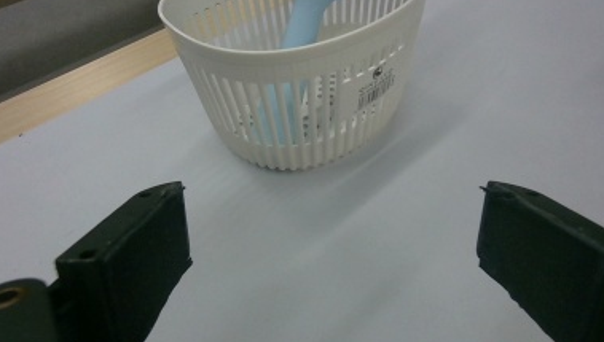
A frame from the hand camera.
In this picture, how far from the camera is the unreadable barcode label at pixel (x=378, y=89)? 20.7 centimeters
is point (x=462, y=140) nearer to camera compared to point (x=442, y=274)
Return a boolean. False
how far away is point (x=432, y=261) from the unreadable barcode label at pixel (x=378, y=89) 10.6 centimeters
